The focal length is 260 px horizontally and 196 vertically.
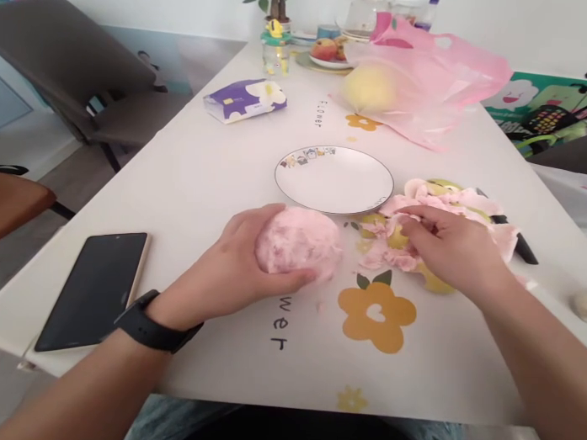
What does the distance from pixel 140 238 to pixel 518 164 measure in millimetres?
748

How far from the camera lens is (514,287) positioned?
24.2 centimetres

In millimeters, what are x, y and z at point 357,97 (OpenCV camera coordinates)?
(151, -382, 558)

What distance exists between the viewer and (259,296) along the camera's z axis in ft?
0.836

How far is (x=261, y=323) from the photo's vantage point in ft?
1.088

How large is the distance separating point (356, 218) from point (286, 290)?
21.5 cm

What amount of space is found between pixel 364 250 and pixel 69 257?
0.388 meters

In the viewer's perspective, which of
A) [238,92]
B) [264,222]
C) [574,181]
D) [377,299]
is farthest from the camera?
[574,181]

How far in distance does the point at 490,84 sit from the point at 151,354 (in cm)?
67.4

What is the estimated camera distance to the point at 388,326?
33.3 cm

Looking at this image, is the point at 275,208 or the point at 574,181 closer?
the point at 275,208

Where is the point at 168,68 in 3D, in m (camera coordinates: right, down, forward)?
(-0.639, -1.023, 1.223)

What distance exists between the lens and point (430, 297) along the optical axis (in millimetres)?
354

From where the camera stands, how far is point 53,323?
0.316 m

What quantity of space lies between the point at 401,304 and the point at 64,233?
1.551 feet

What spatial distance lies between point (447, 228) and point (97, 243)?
43.3 centimetres

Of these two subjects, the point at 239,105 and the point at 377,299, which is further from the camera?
the point at 239,105

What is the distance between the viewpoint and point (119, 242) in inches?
14.86

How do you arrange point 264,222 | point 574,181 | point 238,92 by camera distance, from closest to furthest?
point 264,222 → point 238,92 → point 574,181

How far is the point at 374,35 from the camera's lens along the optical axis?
54.9 cm

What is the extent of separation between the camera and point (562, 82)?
994 mm

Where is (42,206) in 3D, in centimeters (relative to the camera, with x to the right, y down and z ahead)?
(-73.1, -5.9, 80.9)
